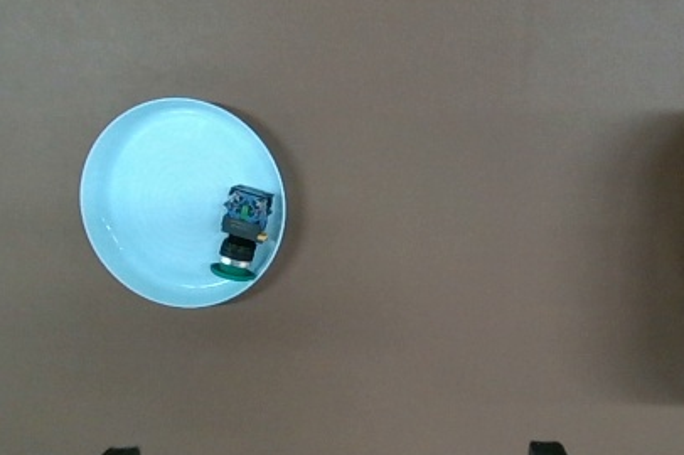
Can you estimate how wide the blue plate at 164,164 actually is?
184 millimetres.
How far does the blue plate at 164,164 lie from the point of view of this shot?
575 millimetres.
